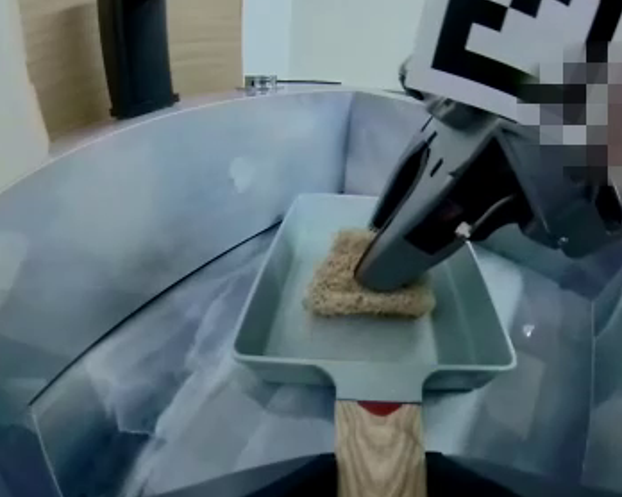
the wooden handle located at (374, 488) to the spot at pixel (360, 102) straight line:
35.4 centimetres
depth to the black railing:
Not visible
